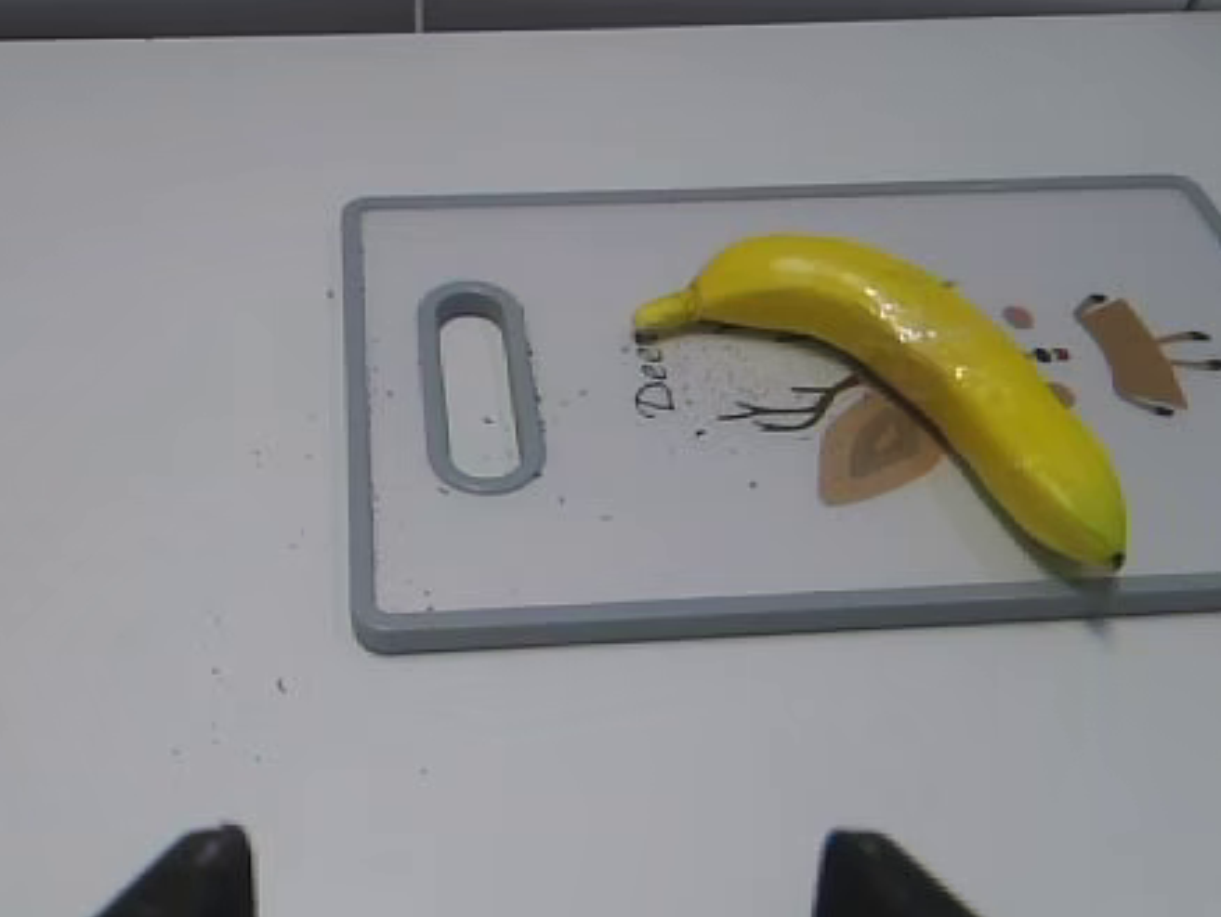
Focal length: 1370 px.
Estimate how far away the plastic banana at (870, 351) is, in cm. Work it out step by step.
Real size ≈ 16.3 cm
Endpoints: (711, 263), (1123, 491)
Apparent size = sqrt((1123 - 711)^2 + (491 - 263)^2) = 471 px
Depth = focal length * real size / apparent size = 1370 * 16.3 / 471 = 47.4 cm
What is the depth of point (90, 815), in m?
0.376
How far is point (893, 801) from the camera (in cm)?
38.9
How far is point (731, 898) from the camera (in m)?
0.368
